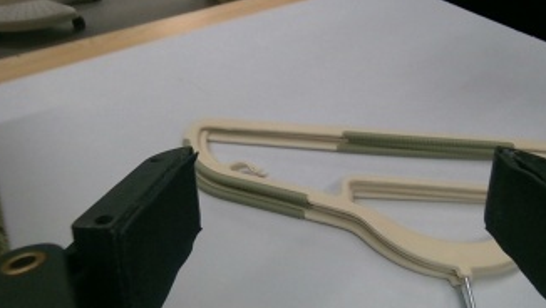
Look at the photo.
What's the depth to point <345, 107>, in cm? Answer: I'd estimate 35.8 cm.
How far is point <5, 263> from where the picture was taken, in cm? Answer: 6.5 cm from the camera.
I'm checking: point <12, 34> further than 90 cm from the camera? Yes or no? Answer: yes
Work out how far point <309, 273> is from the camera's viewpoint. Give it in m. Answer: I'd estimate 0.236 m.
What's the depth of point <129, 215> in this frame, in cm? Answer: Depth: 7.0 cm.
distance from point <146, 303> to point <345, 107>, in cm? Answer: That's roughly 31.0 cm.
